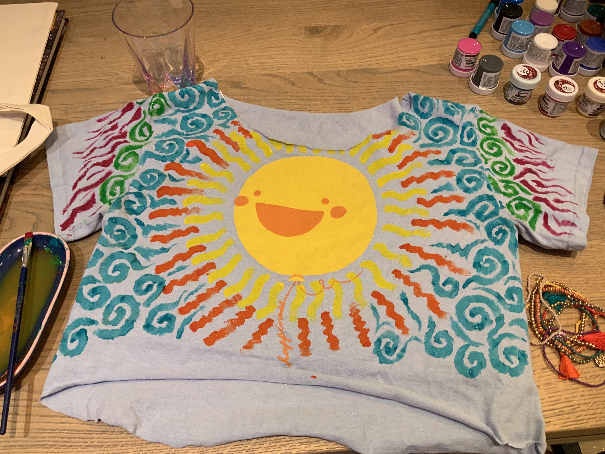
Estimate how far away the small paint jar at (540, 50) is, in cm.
85.9
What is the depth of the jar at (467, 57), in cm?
85.4
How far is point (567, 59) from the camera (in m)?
0.827
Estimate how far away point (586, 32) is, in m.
0.855
